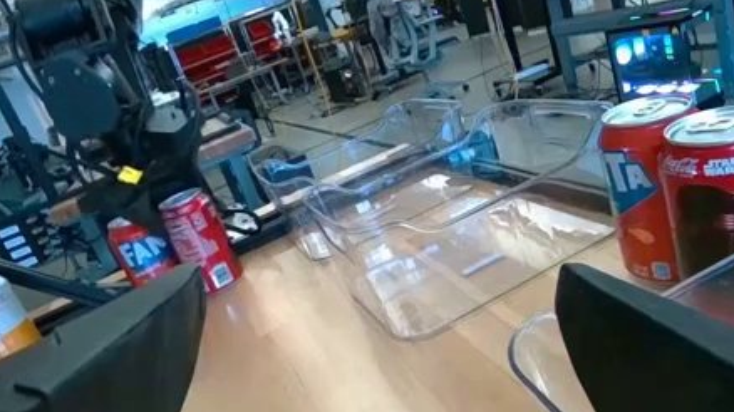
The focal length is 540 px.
The camera is separated from the spot at pixel (711, 196) by 11.8 inches.
The spot at pixel (309, 87) lies at a distance from the spot at pixel (515, 335) of about 193.1 inches.
Of the two, the spot at pixel (315, 226) and the spot at pixel (280, 370), the farther is the spot at pixel (315, 226).
The spot at pixel (309, 87) appears at a camera distance of 200.5 inches.
